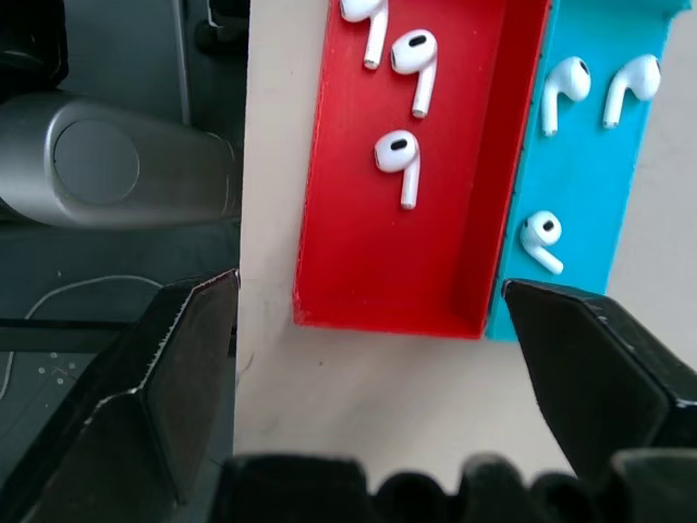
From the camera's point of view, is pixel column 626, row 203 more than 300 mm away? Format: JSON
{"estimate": false}
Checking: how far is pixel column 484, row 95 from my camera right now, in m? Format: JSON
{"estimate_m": 0.175}
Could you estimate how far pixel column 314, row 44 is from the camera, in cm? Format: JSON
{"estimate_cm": 16.5}
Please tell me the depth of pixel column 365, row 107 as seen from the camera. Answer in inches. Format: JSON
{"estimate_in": 6.7}
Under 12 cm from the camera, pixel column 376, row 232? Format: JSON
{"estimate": false}
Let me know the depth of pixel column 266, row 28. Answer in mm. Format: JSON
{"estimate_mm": 162}
